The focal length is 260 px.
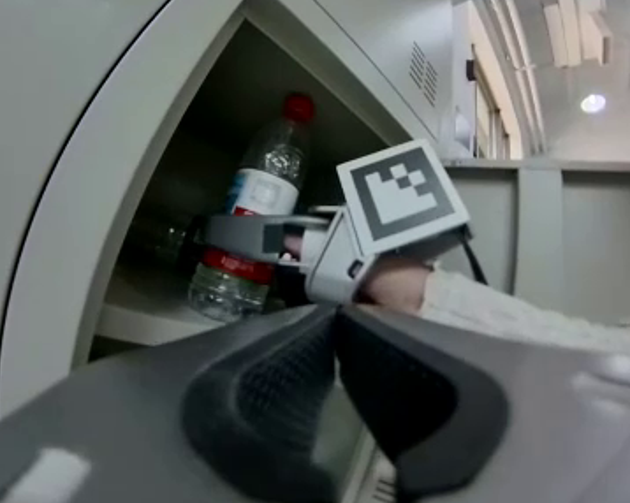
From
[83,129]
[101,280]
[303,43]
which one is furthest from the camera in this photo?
[303,43]

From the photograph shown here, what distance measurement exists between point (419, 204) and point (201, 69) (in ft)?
0.479

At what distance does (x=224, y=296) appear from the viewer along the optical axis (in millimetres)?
223

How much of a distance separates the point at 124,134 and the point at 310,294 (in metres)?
0.129

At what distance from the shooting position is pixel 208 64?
119 mm

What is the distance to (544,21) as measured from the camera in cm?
217.9

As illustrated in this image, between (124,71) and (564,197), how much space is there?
349 millimetres

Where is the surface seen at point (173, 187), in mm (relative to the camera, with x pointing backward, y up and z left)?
(-445, 106, 260)

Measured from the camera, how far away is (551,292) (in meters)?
0.192

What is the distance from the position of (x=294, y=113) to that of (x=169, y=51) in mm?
161

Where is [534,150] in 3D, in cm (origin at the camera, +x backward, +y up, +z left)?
(-473.6, 203.4, -511.1)

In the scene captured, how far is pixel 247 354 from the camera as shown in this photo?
0.076 m

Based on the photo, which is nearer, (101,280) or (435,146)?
(101,280)

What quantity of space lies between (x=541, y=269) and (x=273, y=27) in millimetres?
298

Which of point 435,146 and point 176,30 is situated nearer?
point 176,30

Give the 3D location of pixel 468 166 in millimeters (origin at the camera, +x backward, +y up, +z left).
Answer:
(-245, 83, -164)

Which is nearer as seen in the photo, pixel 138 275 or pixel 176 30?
pixel 176 30

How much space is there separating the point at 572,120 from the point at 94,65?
6935 millimetres

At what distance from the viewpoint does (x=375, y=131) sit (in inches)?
9.24

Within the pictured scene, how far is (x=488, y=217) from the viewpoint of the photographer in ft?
0.777

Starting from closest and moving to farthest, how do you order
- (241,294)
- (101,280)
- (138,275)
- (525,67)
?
(101,280), (241,294), (138,275), (525,67)

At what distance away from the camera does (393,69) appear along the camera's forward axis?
0.686ft

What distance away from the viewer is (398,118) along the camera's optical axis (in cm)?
22.2
